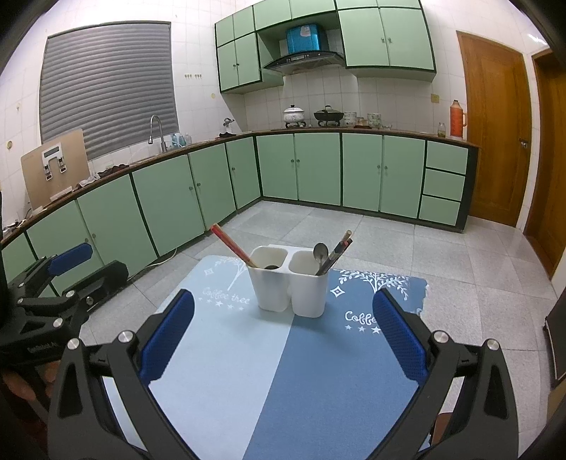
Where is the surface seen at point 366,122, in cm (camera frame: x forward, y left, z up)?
(168.8, -75.2, 97.4)

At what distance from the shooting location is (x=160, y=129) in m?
1.644

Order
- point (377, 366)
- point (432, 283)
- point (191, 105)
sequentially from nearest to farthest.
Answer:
1. point (377, 366)
2. point (432, 283)
3. point (191, 105)

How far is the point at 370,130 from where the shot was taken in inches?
61.18

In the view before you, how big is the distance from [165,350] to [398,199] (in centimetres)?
195.4

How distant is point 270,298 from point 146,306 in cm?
115.8

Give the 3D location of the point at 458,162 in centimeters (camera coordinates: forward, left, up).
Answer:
(123.7, -138.2, 53.8)

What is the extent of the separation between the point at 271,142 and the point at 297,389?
2169mm

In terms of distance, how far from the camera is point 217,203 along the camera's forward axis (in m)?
1.910

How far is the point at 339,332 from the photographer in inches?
14.74

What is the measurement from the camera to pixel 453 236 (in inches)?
57.23

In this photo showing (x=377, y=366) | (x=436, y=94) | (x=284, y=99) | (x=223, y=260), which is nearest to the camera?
(x=377, y=366)

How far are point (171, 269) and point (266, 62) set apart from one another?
2.293m

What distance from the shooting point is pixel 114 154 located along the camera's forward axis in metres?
1.424

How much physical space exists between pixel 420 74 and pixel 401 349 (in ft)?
7.063

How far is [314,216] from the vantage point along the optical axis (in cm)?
200.7

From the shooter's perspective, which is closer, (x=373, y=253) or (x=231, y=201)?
(x=373, y=253)

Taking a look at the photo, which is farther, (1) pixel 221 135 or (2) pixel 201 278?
(1) pixel 221 135

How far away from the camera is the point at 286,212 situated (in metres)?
2.163

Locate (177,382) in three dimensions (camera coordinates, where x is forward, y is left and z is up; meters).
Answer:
(0.285, 0.191, -0.275)

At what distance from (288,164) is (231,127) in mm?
1074

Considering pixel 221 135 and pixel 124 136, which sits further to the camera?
pixel 221 135

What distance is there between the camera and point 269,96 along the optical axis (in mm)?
2398
